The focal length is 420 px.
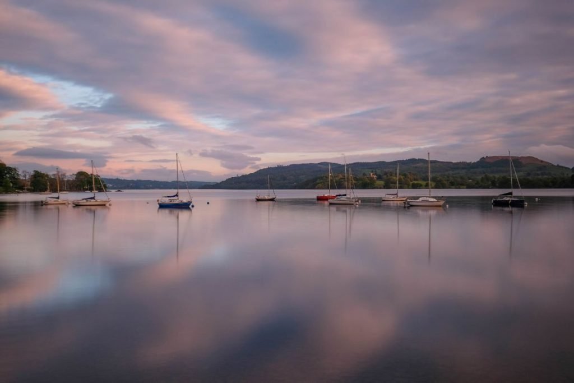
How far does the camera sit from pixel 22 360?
7.77m

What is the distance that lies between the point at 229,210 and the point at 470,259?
44290 millimetres

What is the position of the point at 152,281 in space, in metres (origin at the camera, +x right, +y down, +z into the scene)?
(-4.65, 3.12, 14.65)

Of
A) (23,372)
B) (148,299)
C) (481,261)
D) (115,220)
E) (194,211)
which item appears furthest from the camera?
(194,211)

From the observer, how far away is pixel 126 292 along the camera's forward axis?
13.0 meters

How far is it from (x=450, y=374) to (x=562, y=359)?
92.9 inches

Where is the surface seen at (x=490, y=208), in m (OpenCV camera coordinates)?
(27.89, 2.38, 58.06)

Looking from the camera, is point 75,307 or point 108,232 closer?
point 75,307

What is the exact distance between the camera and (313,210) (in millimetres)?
58125

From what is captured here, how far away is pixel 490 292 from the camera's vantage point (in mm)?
13062

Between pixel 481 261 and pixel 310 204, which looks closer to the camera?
pixel 481 261

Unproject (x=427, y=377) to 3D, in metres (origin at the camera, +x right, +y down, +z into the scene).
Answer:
(2.37, 3.12, 7.10)

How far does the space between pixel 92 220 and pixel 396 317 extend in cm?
4020

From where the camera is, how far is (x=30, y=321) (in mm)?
10148

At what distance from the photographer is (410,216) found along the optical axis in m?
46.1

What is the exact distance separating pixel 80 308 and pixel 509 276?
14343mm

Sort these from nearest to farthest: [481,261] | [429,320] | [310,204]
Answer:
[429,320] < [481,261] < [310,204]

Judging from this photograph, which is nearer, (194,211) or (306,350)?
(306,350)

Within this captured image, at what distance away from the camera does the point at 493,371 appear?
7.34 m

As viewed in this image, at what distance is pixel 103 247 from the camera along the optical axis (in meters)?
23.8

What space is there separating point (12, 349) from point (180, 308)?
3903 mm

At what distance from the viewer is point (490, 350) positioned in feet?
27.0

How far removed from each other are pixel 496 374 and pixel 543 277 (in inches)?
394
